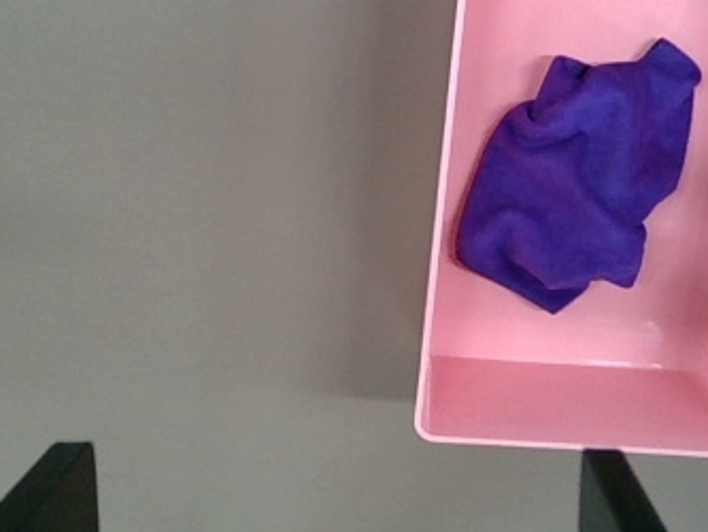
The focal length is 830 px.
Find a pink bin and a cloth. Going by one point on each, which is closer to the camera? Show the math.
Pink bin: at (677, 362), depth ~ 63.4 cm
Cloth: at (581, 160), depth ~ 55.6 cm
Comparison: 55.6 < 63.4
Closer: cloth
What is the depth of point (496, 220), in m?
0.583
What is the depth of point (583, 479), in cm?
14.4
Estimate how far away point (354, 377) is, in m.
0.632
